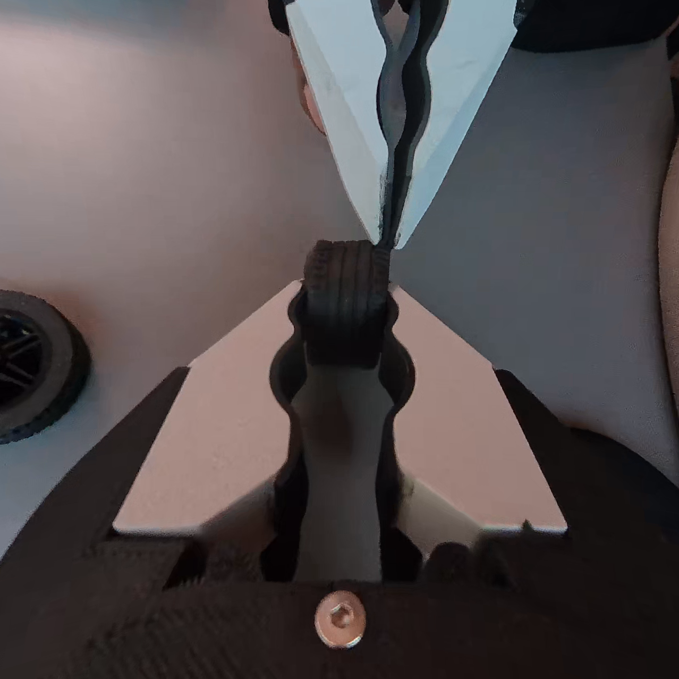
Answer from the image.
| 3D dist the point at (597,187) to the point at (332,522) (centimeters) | 22 |
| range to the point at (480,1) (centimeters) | 11 |
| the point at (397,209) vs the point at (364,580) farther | point at (364,580) |
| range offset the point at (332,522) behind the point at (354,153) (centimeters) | 3 |
